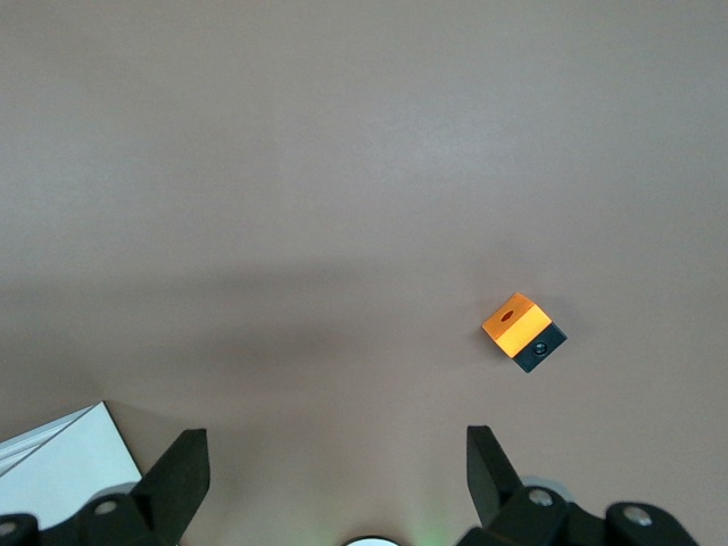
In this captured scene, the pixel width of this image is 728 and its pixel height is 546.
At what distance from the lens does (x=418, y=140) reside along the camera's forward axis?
23.78 inches

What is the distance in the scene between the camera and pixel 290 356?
663 millimetres

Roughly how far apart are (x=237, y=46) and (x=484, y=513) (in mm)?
627

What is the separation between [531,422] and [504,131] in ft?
1.434

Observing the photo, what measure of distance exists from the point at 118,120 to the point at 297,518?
2.179 ft

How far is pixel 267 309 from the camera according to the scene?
651mm

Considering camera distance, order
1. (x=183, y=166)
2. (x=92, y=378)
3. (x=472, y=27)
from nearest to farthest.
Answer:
(x=472, y=27) < (x=183, y=166) < (x=92, y=378)

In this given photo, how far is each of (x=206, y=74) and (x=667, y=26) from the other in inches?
24.12

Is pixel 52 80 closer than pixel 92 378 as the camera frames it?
Yes

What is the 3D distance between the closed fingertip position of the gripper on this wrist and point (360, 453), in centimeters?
57.2

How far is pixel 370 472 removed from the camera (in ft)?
2.289

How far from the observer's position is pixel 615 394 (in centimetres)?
66.6

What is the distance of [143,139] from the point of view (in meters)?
0.610

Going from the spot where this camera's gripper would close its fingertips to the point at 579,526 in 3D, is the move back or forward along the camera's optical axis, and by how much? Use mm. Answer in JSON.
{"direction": "back", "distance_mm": 63}

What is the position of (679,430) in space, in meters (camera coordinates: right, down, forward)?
(0.484, 0.241, 0.675)

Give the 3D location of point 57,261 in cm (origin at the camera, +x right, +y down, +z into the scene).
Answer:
(-45.6, -2.0, 64.2)

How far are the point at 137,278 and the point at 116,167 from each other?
0.523 feet

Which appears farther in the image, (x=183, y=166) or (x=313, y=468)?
(x=313, y=468)

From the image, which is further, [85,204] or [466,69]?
[85,204]

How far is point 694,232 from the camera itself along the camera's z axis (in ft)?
2.030

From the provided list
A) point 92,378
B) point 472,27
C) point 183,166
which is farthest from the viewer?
point 92,378

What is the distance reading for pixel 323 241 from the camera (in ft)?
2.074

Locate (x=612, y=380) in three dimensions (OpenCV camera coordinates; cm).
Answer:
(37.2, 16.0, 66.2)

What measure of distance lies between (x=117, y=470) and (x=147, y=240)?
1.124 ft

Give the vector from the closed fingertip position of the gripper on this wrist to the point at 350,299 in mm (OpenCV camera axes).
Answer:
(-13, -23, 483)

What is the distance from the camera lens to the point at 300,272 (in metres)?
0.641

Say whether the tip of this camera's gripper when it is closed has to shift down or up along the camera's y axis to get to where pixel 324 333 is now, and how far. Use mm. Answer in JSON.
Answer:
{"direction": "down", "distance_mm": 28}
